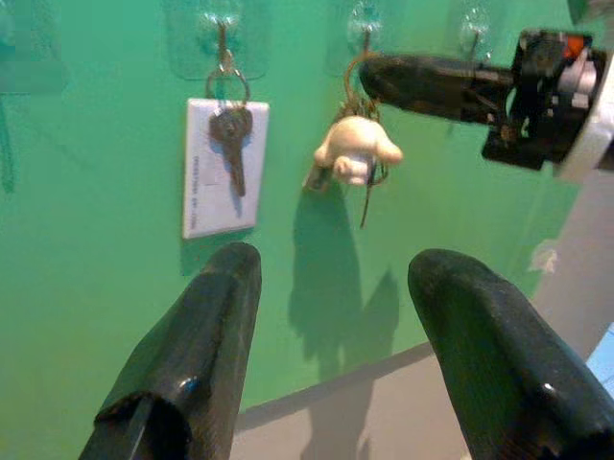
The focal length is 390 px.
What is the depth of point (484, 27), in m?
0.27
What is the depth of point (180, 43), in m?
0.19
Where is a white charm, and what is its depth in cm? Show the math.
Location: (357, 143)
Opposite edges: (333, 170), (383, 130)
Apparent span = sqrt((383 - 333)^2 + (170 - 130)^2) = 64 px
True span ≈ 3.6 cm
Distance = focal length * true span / apparent span = 390 * 3.6 / 64 = 21.9 cm
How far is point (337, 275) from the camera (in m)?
0.33
